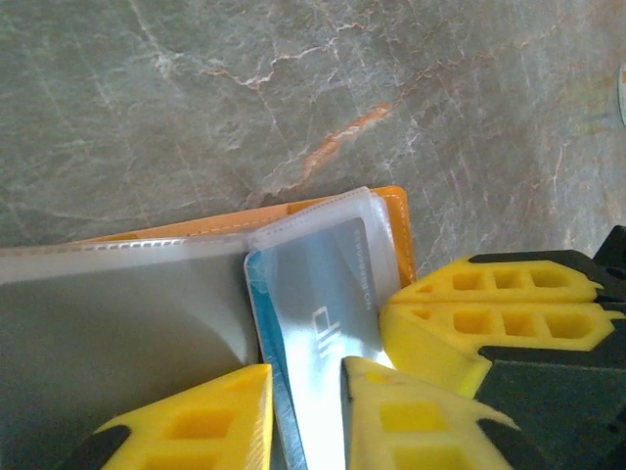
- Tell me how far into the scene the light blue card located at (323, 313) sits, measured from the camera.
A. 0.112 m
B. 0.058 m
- A.
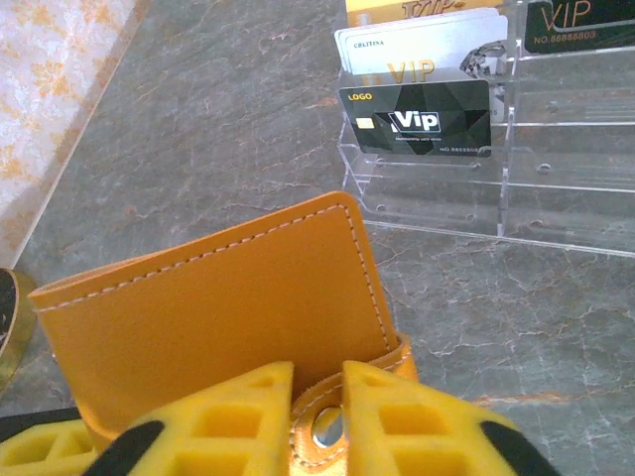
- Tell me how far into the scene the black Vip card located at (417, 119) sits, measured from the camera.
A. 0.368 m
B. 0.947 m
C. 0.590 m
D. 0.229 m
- D.
